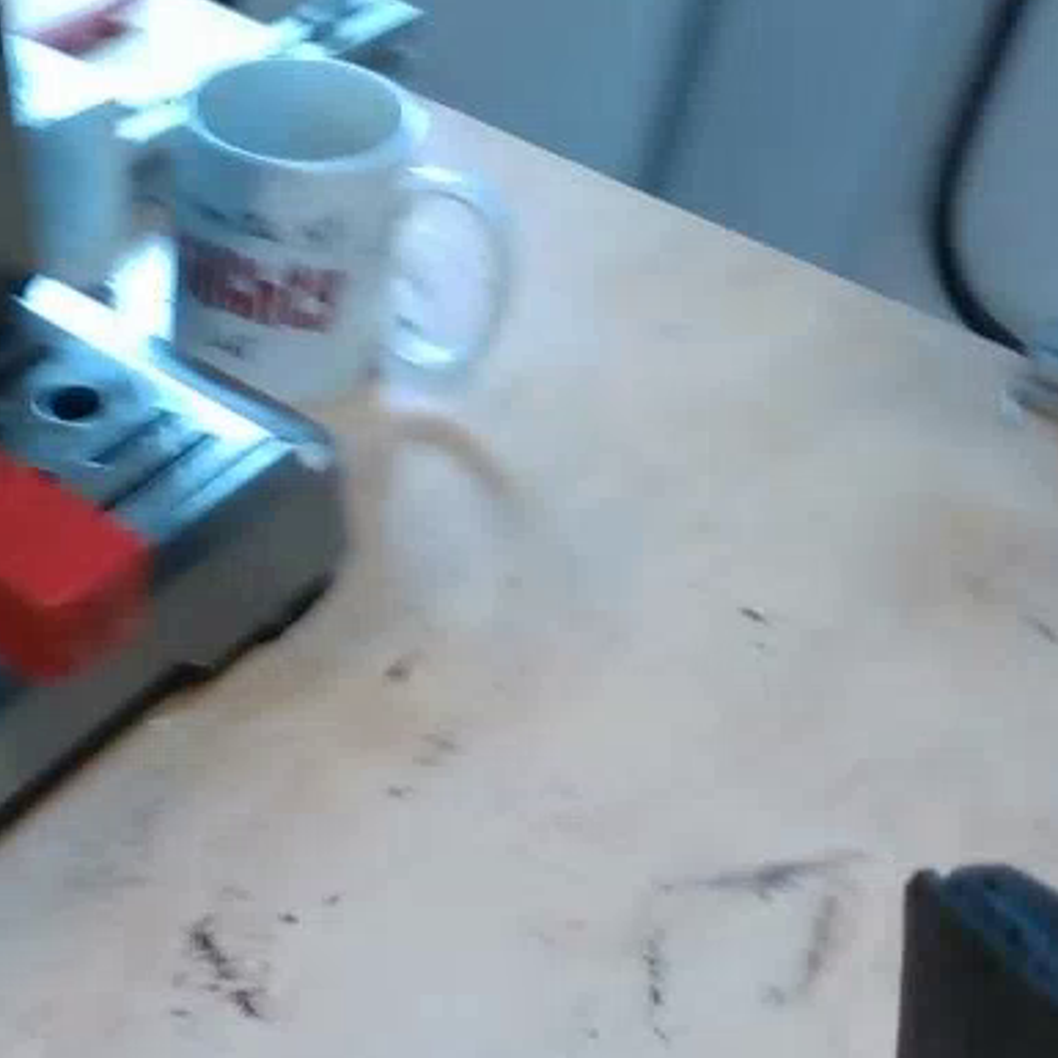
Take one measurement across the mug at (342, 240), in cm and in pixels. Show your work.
Real size ~ 11.4 cm
Endpoints: (342, 64), (342, 394)
Size in pixels = 394 - 64 = 330 px
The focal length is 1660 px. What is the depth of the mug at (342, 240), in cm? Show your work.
Distance = focal length * real size / size in pixels = 1660 * 11.4 / 330 = 57.3 cm
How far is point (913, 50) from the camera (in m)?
1.295
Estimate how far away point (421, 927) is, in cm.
42.8
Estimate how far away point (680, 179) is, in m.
1.488
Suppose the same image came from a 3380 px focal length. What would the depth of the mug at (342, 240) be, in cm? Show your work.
Distance = focal length * real size / size in pixels = 3380 * 11.4 / 330 = 116.8 cm
